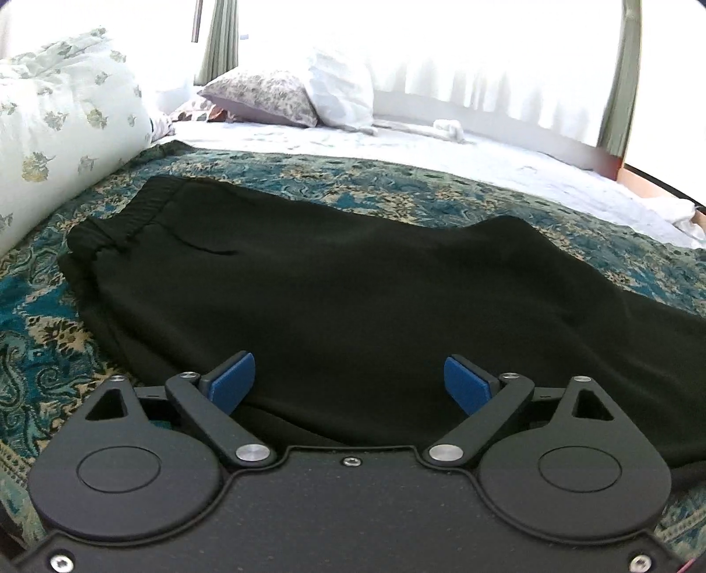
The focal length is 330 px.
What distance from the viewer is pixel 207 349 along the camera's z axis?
0.154m

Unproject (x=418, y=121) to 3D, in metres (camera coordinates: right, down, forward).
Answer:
(0.327, -0.771, 1.472)

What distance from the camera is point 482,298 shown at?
0.215 metres

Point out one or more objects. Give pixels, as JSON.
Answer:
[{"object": "floral pillow", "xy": [58, 118]}, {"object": "teal patterned bedspread", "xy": [44, 347]}]

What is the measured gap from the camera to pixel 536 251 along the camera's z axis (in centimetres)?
25.1

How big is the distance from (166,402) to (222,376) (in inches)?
1.21

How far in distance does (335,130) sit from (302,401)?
0.947 m

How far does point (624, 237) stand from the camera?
0.493 m

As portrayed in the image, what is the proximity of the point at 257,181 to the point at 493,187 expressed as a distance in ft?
1.368

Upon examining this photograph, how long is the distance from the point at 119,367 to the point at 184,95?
5.482ft

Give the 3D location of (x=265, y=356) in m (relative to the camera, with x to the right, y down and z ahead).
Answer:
(-0.044, 0.040, 0.160)

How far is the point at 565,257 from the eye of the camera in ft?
0.819

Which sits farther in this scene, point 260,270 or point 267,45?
point 267,45

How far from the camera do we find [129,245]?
0.203 meters

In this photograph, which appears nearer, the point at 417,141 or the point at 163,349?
the point at 163,349

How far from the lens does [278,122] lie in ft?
3.109

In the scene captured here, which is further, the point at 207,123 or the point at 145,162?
the point at 207,123

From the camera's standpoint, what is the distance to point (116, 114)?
395 millimetres
